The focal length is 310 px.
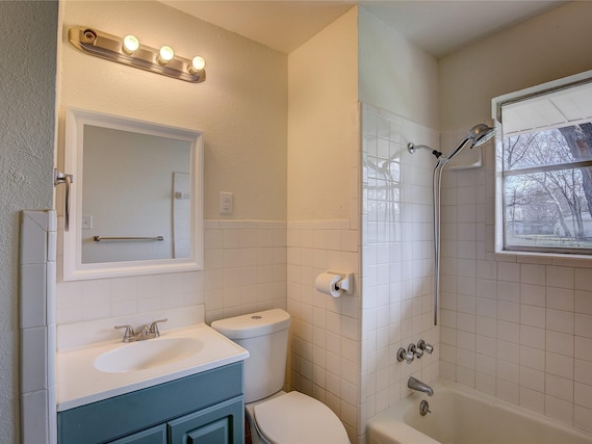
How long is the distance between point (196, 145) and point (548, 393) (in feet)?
7.37

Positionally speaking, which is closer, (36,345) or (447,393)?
(36,345)

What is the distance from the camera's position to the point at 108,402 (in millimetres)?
1031

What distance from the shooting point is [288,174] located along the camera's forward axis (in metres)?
2.02

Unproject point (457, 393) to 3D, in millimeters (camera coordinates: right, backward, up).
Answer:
(955, -1903, -1020)

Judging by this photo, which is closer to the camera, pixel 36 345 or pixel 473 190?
pixel 36 345

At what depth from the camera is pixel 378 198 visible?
5.44 feet

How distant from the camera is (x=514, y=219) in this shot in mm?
1883

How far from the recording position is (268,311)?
6.03 ft

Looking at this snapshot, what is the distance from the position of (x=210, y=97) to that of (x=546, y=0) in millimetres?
1742

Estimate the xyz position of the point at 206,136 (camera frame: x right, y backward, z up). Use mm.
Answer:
(-489, -1694, 465)

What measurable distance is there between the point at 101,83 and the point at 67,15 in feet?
0.98

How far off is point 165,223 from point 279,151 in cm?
83

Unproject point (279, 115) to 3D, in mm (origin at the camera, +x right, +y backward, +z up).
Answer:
(-109, -1994, 675)

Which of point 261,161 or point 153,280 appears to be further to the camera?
point 261,161

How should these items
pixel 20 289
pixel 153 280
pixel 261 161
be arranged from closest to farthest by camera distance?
pixel 20 289 → pixel 153 280 → pixel 261 161

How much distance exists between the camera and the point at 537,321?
5.59 feet

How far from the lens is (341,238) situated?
5.44ft

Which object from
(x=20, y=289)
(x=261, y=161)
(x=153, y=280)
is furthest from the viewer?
(x=261, y=161)

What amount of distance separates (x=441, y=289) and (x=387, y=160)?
95cm

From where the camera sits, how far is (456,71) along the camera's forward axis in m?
2.02

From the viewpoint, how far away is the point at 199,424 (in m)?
1.22

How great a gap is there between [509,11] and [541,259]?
1291 millimetres
